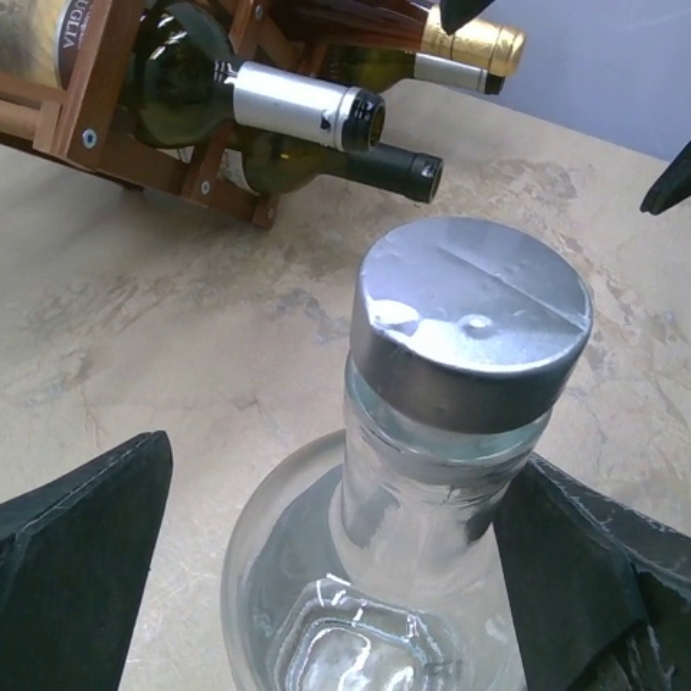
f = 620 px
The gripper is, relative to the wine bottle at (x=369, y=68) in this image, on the left.
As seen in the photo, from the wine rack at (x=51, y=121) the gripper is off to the right.
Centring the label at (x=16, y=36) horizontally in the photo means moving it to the right.
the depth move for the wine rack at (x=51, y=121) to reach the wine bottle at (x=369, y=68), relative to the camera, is farther
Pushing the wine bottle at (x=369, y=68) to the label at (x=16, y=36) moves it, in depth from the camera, closer
